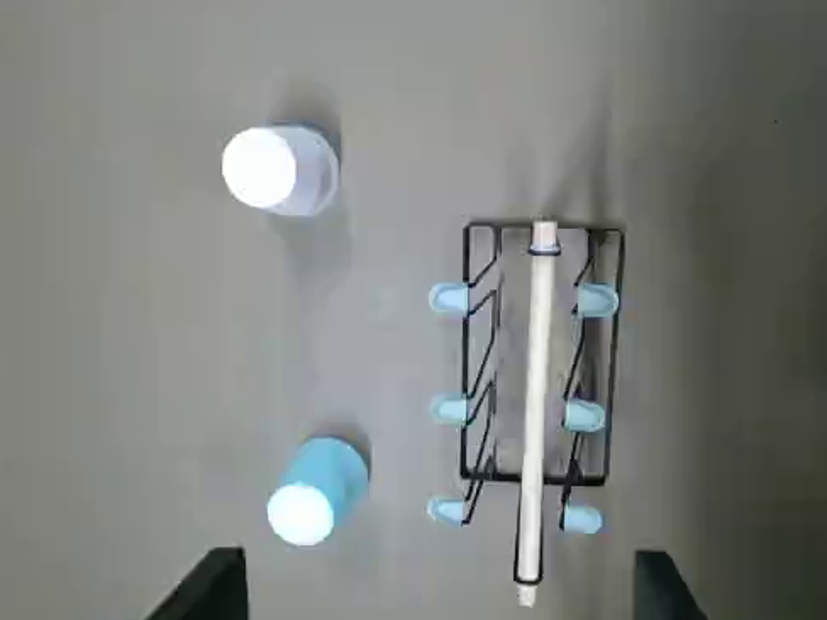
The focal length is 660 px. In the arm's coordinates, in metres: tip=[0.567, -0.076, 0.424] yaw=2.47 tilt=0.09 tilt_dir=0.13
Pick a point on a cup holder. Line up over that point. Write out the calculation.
Cup holder: at (536, 371)
Going straight down, the gripper lands at: (507, 312)
Gap right in the picture ≈ 0.023 m
Gap up in the picture ≈ -0.011 m
Picture right, in the arm's axes = (cos(yaw), sin(yaw)) = (cos(2.47), sin(2.47)) = (-0.783, 0.622)
Picture up, in the arm's axes = (-sin(yaw), cos(yaw)) = (-0.622, -0.783)
Move = gap right * picture right + gap up * picture up = 0.023 * (-0.783, 0.622) + (-0.011) * (-0.622, -0.783) = (-0.011, 0.023) m
Goal = tip + move = (0.567, -0.076) + (-0.011, 0.023) = (0.556, -0.053) m
Length of the move = sqrt((-0.011)^2 + 0.023^2) = 0.025 m
Lined up already (within 0.02 m)? 0.025 >= 0.02, so no
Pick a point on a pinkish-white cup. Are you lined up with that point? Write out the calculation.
Pinkish-white cup: at (282, 170)
Going straight down, the gripper lands at: (507, 312)
Gap right in the picture ≈ -0.165 m
Gap up in the picture ≈ 0.117 m
Picture right, in the arm's axes = (cos(yaw), sin(yaw)) = (cos(2.47), sin(2.47)) = (-0.783, 0.622)
Picture up, in the arm's axes = (-sin(yaw), cos(yaw)) = (-0.622, -0.783)
Move = gap right * picture right + gap up * picture up = -0.165 * (-0.783, 0.622) + 0.117 * (-0.622, -0.783) = (0.056, -0.194) m
Goal = tip + move = (0.567, -0.076) + (0.056, -0.194) = (0.623, -0.270) m
Length of the move = sqrt(0.056^2 + (-0.194)^2) = 0.202 m
Lined up (within 0.02 m)? 0.202 >= 0.02, so no
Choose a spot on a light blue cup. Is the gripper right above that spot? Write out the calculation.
Light blue cup: at (321, 490)
Going straight down, the gripper lands at: (507, 312)
Gap right in the picture ≈ -0.148 m
Gap up in the picture ≈ -0.133 m
Picture right, in the arm's axes = (cos(yaw), sin(yaw)) = (cos(2.47), sin(2.47)) = (-0.783, 0.622)
Picture up, in the arm's axes = (-sin(yaw), cos(yaw)) = (-0.622, -0.783)
Move = gap right * picture right + gap up * picture up = -0.148 * (-0.783, 0.622) + (-0.133) * (-0.622, -0.783) = (0.199, 0.012) m
Goal = tip + move = (0.567, -0.076) + (0.199, 0.012) = (0.766, -0.064) m
Length of the move = sqrt(0.199^2 + 0.012^2) = 0.199 m
Lined up (within 0.02 m)? 0.199 >= 0.02, so no
